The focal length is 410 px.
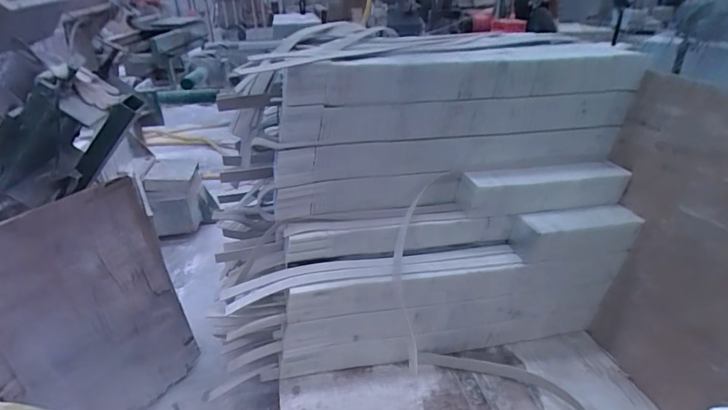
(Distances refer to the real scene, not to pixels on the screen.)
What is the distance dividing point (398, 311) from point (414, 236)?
214mm

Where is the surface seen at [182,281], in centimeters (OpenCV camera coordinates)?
(-88.1, 37.1, 200.0)

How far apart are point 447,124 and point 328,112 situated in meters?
0.33

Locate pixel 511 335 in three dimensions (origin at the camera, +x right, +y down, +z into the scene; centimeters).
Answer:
(47.9, 42.5, 134.1)

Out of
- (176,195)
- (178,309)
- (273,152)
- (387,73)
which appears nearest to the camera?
(387,73)

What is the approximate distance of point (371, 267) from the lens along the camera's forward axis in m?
1.16

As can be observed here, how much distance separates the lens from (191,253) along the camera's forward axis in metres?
2.24

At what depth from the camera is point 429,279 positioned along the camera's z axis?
1.13 metres

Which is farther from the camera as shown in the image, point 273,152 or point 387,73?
point 273,152

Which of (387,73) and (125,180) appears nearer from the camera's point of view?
(387,73)

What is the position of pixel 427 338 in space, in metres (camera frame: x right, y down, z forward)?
(0.190, 0.397, 1.226)

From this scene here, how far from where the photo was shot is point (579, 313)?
131.6cm

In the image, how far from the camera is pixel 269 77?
105.4 cm

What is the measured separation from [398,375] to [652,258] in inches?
30.86

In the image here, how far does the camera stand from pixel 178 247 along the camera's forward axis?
226.7 cm

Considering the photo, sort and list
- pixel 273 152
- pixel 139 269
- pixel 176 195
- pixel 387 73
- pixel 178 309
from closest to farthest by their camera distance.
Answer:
pixel 387 73
pixel 273 152
pixel 139 269
pixel 178 309
pixel 176 195

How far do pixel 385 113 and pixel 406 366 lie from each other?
2.426 ft

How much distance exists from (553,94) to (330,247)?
0.77m

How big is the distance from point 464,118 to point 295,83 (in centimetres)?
47.0

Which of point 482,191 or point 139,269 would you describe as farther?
point 139,269

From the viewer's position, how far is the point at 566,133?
1.24m

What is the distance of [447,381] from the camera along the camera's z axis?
47.07 inches

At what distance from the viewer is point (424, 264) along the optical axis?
3.840ft
